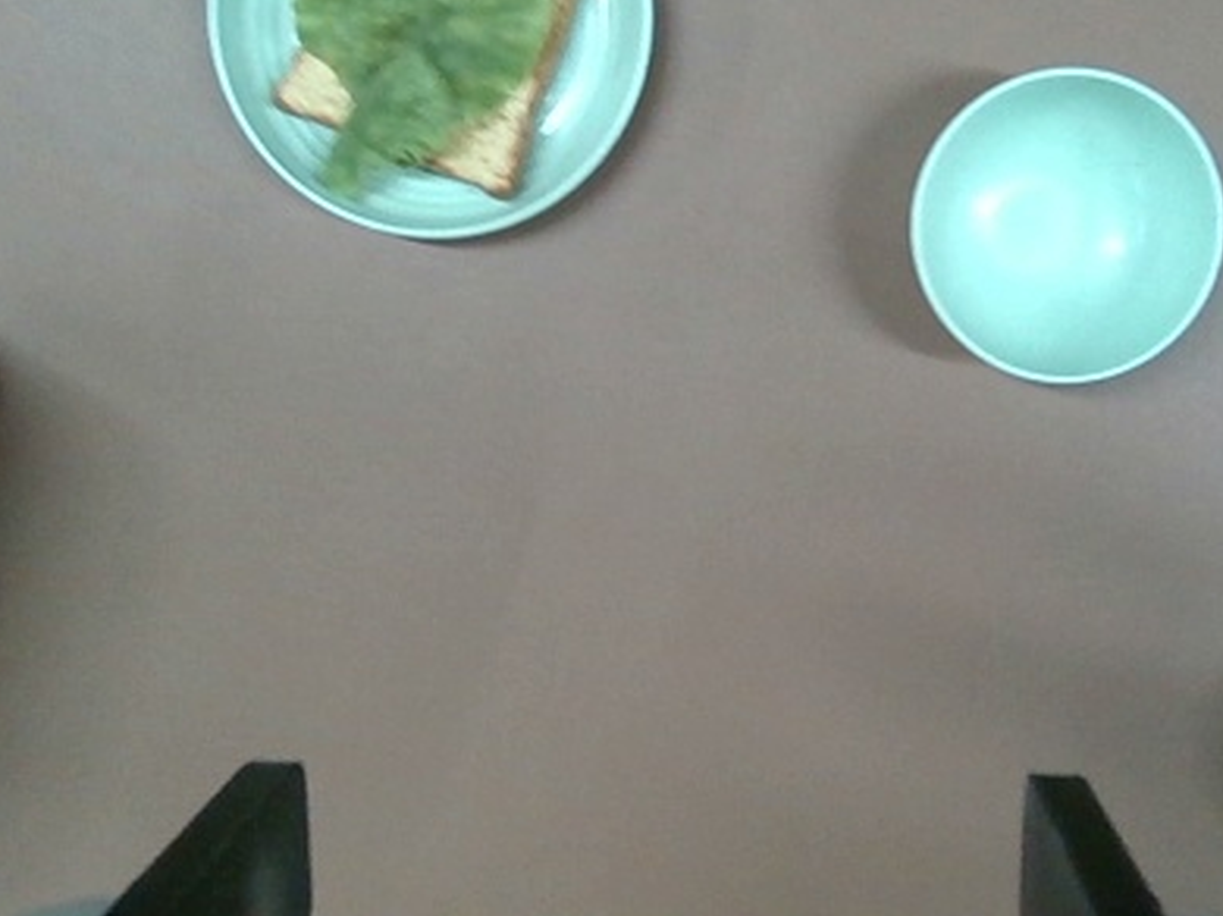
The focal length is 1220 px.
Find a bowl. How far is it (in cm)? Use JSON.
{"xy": [1070, 211], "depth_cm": 56.6}
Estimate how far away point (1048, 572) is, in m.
0.592
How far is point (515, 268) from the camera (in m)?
0.579
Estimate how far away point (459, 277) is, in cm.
58.0
